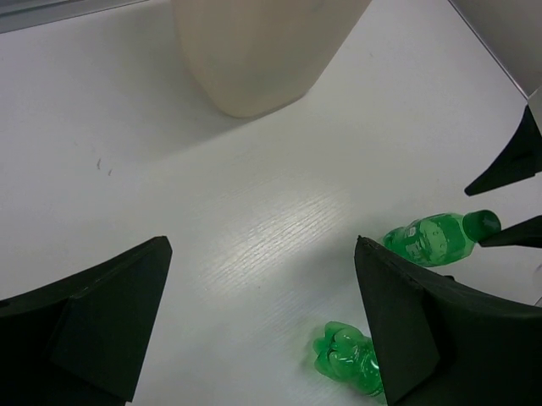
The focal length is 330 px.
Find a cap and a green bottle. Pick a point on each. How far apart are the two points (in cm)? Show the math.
Cap: pixel (480, 224), depth ≈ 32.4 cm
Green bottle: pixel (437, 240), depth ≈ 36.5 cm
Difference in the image plane ≈ 3.1 cm
Depth difference = 36.5 − 32.4 = 4.1 cm
Straight-line distance = √(difference in the image plane² + depth difference²) = √(3.1² + 4.1²) = 5.1 cm
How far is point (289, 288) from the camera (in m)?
0.41
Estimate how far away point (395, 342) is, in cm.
9.9
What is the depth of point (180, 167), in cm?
42.6
